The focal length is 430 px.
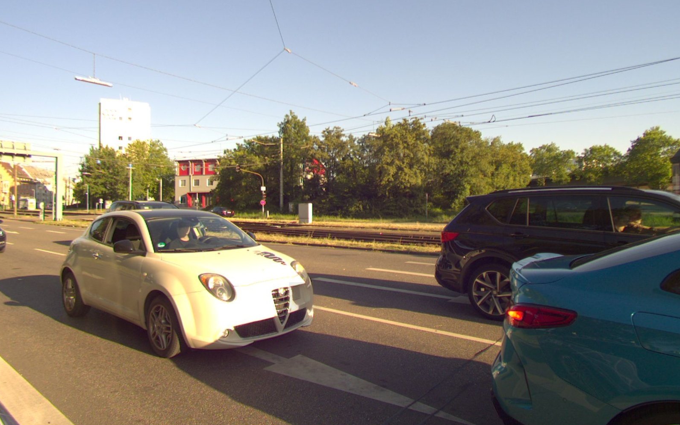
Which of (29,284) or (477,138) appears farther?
(477,138)

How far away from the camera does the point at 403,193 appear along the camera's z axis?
52.6 metres

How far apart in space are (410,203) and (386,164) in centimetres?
609

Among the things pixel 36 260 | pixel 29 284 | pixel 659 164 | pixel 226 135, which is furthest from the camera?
pixel 659 164

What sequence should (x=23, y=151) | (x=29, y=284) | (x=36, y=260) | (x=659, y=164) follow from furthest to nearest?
(x=659, y=164) > (x=23, y=151) > (x=36, y=260) > (x=29, y=284)

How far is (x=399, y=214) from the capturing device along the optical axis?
47.8 m

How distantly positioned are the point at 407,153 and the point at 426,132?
3.83 m

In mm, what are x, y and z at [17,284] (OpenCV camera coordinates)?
(-6252, 1361, 8190)

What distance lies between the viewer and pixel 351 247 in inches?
583

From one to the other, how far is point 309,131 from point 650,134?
57.8 meters

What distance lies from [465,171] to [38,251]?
136ft

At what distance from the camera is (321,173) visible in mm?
56446

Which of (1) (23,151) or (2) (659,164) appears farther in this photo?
(2) (659,164)

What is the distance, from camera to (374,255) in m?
13.0

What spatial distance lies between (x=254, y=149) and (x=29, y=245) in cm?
5858

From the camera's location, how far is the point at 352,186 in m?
52.5

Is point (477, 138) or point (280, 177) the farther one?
point (280, 177)

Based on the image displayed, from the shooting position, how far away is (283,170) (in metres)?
63.6

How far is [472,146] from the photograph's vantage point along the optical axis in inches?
1931

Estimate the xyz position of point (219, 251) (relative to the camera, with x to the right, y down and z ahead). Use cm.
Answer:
(-132, 41, 468)

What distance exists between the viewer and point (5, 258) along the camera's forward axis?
12695mm

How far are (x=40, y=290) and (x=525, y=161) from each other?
2485 inches

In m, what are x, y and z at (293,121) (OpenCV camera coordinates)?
(-6.73, -12.80, 61.25)
